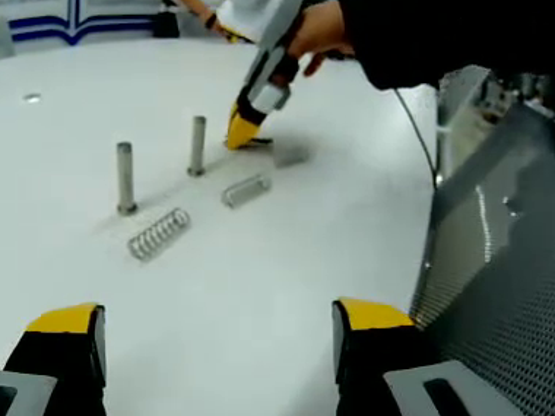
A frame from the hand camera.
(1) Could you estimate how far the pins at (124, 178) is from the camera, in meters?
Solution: 0.206
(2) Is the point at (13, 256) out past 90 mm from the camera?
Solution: yes
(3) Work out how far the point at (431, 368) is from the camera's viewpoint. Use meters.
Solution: 0.068
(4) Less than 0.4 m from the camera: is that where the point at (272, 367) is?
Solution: yes
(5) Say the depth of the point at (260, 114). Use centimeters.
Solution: 31.4
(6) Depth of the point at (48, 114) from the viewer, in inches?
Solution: 13.3
